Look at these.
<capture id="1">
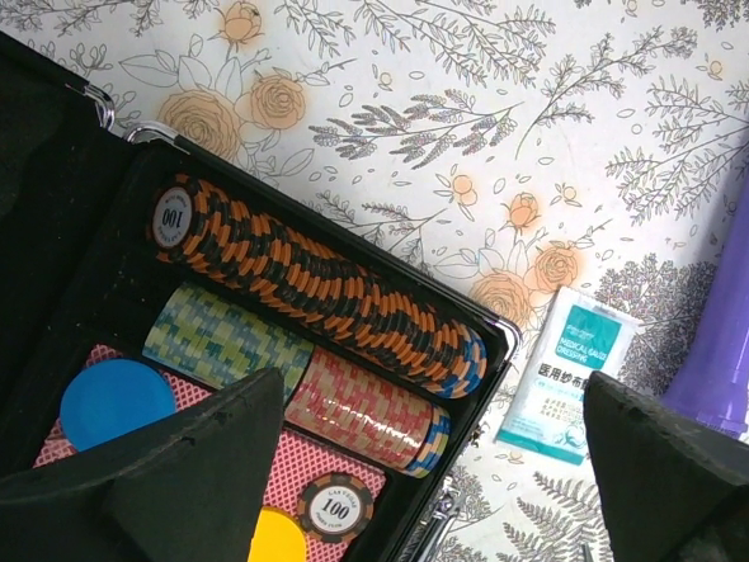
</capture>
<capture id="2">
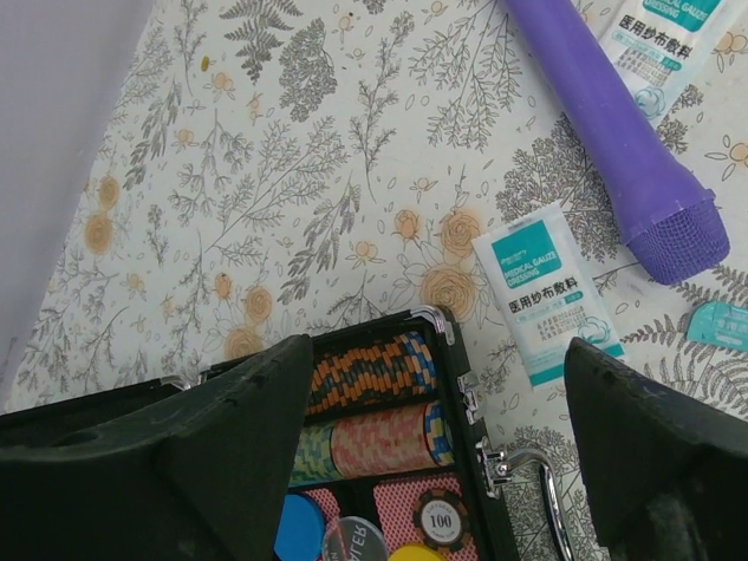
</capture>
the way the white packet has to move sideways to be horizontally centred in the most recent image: left.
